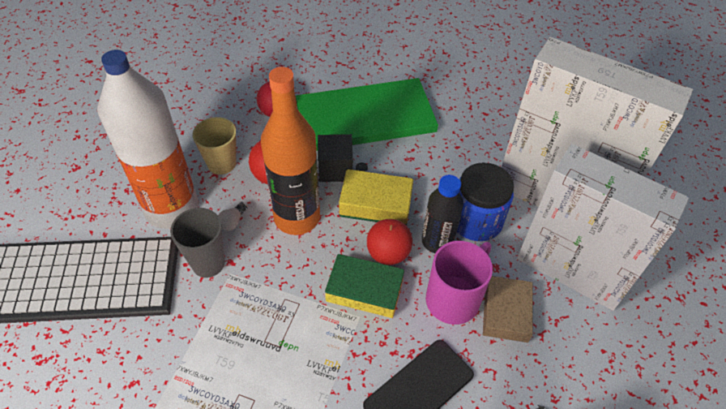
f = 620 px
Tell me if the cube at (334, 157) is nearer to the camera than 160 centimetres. Yes
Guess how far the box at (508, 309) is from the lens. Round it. 89 centimetres
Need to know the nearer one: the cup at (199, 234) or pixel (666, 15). The cup at (199, 234)
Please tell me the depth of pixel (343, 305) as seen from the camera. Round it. 91 centimetres
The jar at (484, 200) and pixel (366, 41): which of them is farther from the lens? Pixel (366, 41)
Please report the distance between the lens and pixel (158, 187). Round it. 91 centimetres
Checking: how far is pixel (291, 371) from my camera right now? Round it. 85 centimetres
